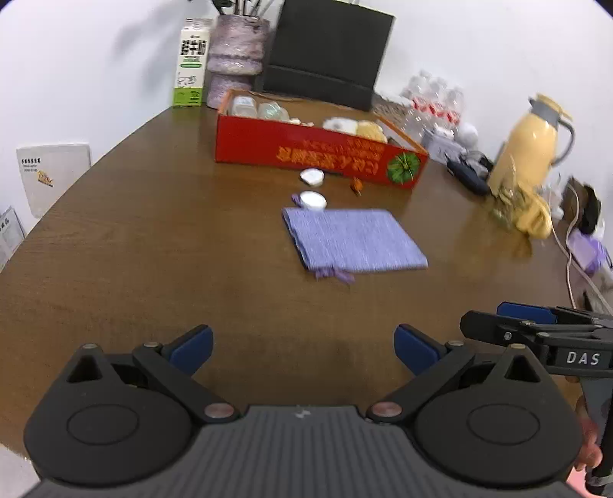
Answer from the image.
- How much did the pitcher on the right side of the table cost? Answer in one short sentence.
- I can't tell its price from the photo.
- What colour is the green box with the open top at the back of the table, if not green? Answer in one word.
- Red
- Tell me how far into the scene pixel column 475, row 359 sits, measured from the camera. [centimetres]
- Approximately 8.2 cm.
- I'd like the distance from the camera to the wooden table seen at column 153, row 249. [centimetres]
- Looks like 22.7 cm.
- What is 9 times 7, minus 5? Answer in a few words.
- It is 58
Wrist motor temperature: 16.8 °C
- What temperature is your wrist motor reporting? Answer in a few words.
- 16.8 °C
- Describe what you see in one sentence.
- My gripper is held over a brown table with a purple cloth item, two small white round objects, a red box full of items, a yellowish pitcher and some clear bottles.
